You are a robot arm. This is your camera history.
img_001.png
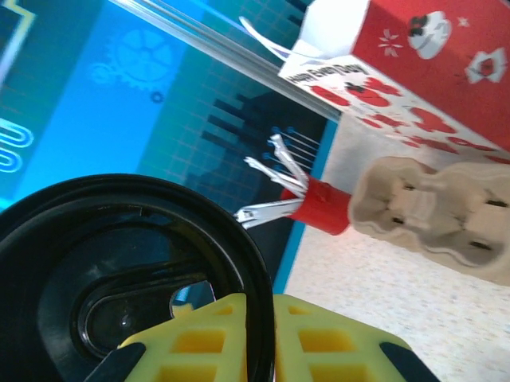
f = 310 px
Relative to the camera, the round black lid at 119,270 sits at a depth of 10 cm.
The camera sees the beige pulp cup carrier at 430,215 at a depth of 33 cm.
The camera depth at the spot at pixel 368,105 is 40 cm.
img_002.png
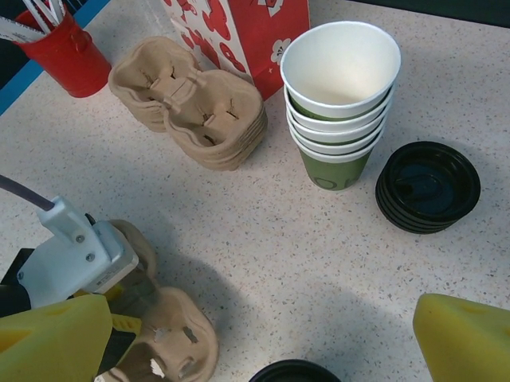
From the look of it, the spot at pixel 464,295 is 31 cm from the camera.
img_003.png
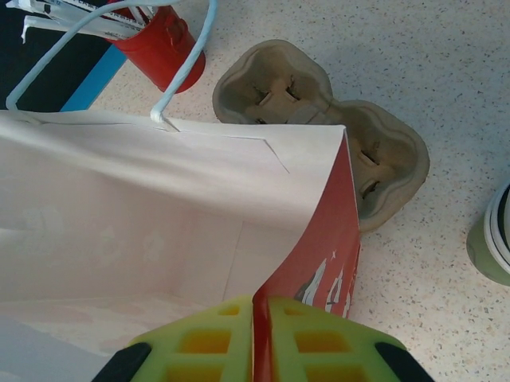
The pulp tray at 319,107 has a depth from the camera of 29 cm.
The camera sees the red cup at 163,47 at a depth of 40 cm.
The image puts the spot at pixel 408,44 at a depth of 37 cm.
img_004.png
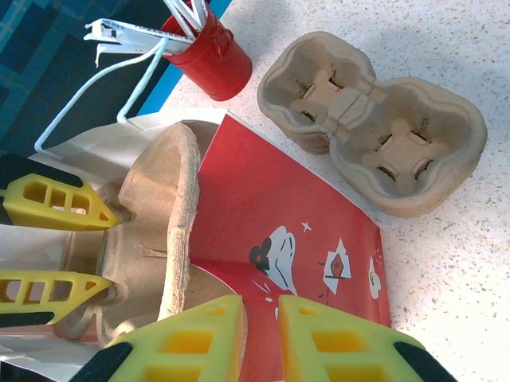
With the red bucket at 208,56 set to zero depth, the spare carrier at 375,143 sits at -13 cm.
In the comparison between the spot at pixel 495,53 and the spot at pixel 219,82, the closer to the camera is the spot at pixel 495,53.
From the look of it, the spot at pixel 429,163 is 27 cm from the camera.
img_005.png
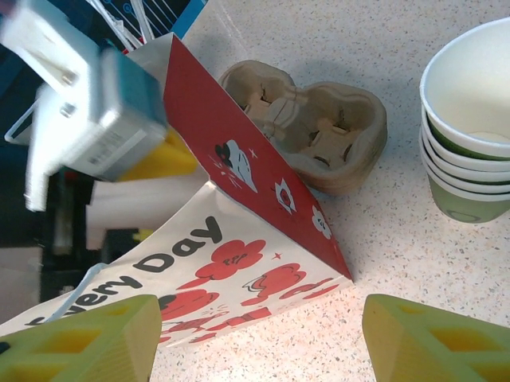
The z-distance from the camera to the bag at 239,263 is 18 cm.
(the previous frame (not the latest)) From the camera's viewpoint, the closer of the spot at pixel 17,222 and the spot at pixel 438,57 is the spot at pixel 17,222.
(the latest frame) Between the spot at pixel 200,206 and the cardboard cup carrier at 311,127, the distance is 26 cm.
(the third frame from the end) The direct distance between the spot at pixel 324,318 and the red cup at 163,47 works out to 41 cm.
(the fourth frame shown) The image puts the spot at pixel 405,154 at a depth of 29 cm.
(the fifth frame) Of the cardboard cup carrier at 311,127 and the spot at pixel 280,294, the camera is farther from the cardboard cup carrier at 311,127.
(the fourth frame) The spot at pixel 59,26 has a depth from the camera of 50 cm.
